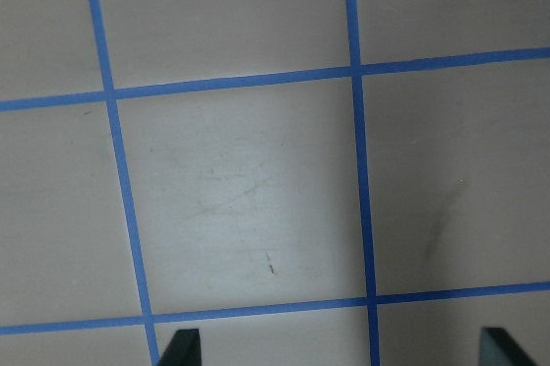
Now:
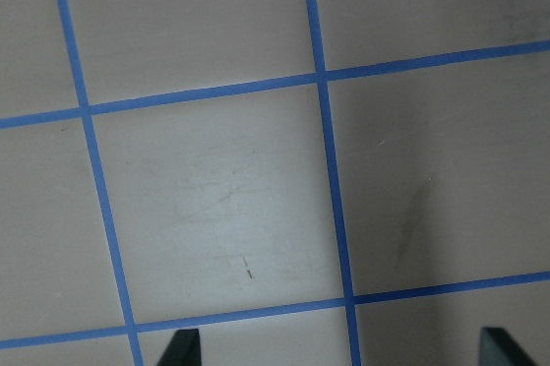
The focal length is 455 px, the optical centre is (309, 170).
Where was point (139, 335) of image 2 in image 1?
[156, 325]
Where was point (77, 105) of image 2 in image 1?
[101, 89]
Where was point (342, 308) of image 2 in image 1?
[364, 307]
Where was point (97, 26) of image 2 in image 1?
[127, 7]
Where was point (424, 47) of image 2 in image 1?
[464, 45]
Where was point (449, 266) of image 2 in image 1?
[475, 269]
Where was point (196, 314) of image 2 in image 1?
[215, 307]
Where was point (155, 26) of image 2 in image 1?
[187, 10]
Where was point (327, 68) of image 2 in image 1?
[362, 62]
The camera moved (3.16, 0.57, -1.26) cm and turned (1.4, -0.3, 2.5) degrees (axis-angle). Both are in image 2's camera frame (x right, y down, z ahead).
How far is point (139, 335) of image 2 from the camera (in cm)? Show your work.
Match in image 1: (156, 325)
Lens distortion: small
With the camera's turn undone = (156, 325) rotated by (-1.4, 0.3, -2.5) degrees = (164, 344)
Disparity in x = 164 - 139 = 25 px
Pixels from centre = 164 - 309 = -145 px
Depth = (focal length * move right - pixels from centre * move ahead) / disparity = (455 * 3.16 - (-145) * (-1.26)) / 25 = (1437.8 - 182.7) / 25 = 1255.1 / 25 = 50.2 cm
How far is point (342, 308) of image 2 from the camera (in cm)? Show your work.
Match in image 1: (364, 307)
Lens distortion: small
With the camera's turn undone = (364, 307) rotated by (-1.4, 0.3, -2.5) degrees = (373, 317)
Disparity in x = 373 - 342 = 31 px
Pixels from centre = 373 - 309 = 64 px
Depth = (focal length * move right - pixels from centre * move ahead) / disparity = (455 * 3.16 - 64 * (-1.26)) / 31 = (1437.8 - (-80.64)) / 31 = 1518.44 / 31 = 49.0 cm
